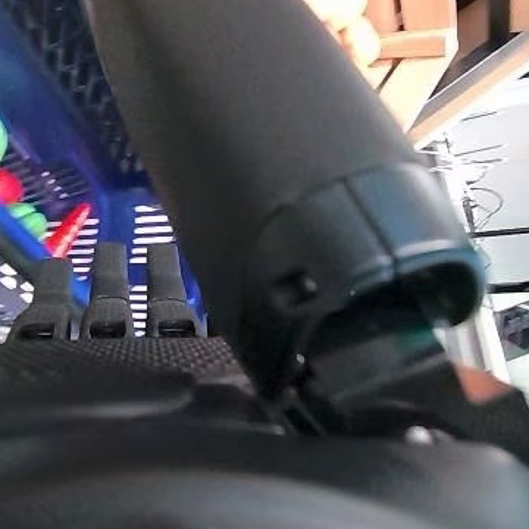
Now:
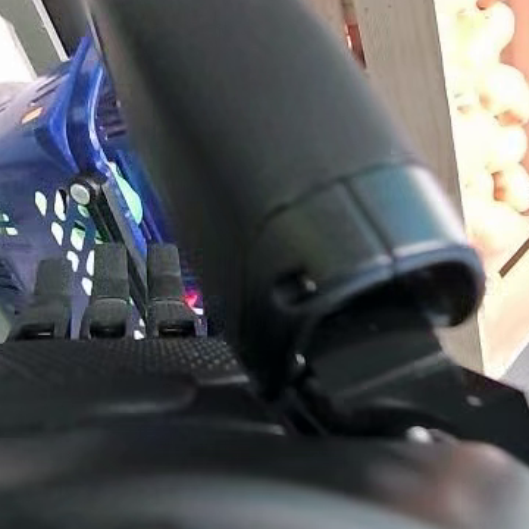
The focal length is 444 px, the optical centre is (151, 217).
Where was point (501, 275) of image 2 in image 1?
hidden
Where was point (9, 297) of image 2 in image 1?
out of view
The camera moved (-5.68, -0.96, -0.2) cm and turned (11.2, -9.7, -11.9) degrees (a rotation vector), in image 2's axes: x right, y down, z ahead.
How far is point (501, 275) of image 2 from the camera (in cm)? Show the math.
Match in image 1: hidden, so can't triangulate
Depth by eye ≈ 54.3 cm
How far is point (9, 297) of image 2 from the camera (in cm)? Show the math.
Match in image 1: out of view, so can't triangulate
Depth by eye ≈ 49.5 cm
